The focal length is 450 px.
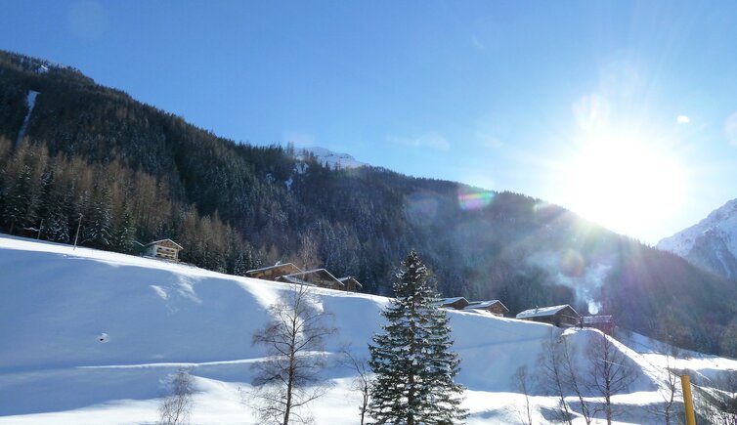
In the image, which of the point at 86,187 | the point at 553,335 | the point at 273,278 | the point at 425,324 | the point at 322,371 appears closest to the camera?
the point at 425,324

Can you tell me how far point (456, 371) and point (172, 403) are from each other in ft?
47.2

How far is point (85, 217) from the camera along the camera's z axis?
63344 mm

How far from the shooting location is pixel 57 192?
2635 inches

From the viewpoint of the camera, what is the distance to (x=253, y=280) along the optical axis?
4609 cm

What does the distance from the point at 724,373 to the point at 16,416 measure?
7745 cm

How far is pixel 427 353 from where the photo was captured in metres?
19.4

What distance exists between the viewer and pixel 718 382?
52906 mm

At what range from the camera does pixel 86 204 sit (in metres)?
64.8

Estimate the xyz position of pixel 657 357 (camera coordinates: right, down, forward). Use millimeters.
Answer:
(41886, 20978, 65062)

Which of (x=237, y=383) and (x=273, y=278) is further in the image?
(x=273, y=278)

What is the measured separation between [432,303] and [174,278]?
25928mm

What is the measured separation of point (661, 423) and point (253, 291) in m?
35.6

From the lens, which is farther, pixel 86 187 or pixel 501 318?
pixel 86 187

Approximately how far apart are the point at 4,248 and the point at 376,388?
32.7 metres

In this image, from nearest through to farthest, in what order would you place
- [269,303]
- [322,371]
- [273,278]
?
[322,371]
[269,303]
[273,278]

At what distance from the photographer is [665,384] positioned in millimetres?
45000

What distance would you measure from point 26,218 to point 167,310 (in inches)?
1608

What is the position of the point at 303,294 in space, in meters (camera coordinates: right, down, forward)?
(-3.02, 3.81, 20.81)

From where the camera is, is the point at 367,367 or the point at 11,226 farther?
the point at 11,226

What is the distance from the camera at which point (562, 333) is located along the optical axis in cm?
5369

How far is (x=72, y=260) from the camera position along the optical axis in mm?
35406

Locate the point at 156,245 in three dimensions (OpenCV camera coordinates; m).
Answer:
(-30.75, 4.83, 65.19)
